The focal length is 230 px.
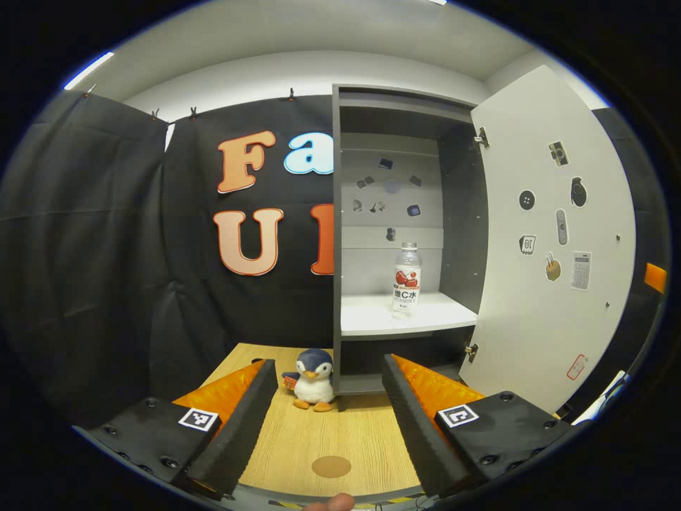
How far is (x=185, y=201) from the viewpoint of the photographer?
34.28 inches

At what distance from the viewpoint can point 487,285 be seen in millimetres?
453

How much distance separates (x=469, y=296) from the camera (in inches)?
21.58

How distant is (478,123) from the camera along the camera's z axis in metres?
0.398

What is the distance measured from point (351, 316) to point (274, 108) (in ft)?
3.578

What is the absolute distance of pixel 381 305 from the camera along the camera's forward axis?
627 mm

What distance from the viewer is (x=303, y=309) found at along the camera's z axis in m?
0.954

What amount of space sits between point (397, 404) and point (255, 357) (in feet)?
3.035

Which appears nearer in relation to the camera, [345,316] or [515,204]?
[515,204]

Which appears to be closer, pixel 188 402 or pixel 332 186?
pixel 188 402

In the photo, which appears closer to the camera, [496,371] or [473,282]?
[496,371]

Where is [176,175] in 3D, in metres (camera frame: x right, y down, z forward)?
(-0.780, -0.444, 0.831)

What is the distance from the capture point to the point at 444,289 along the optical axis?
2.331 feet

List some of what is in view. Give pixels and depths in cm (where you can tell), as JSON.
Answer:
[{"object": "white shelf", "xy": [369, 316], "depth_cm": 54.1}, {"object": "wooden table", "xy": [327, 433]}]

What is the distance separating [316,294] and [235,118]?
1.049 meters

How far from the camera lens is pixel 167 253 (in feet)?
2.730

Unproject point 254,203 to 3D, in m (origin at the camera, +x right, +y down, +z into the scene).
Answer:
(-0.362, -0.252, 0.899)

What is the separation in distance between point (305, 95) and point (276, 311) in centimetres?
119.8
